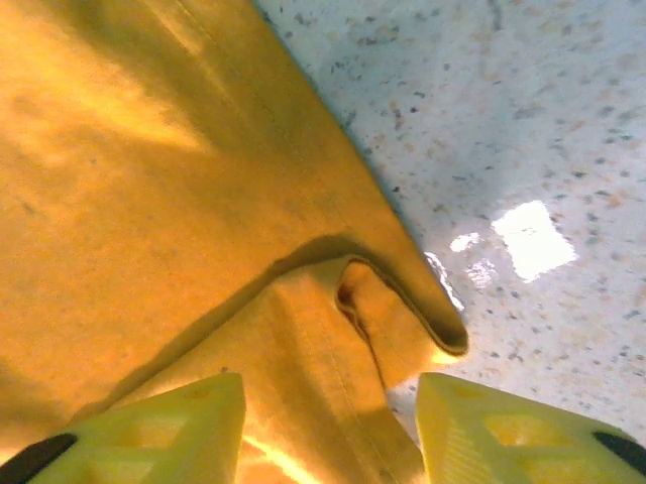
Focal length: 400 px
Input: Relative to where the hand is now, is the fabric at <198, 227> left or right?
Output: left
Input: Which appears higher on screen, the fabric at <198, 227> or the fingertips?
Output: the fabric at <198, 227>
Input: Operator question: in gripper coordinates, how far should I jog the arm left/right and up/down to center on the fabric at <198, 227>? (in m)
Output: left: 0.042, then up: 0.021
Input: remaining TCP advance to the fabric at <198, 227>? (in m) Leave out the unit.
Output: 0.049
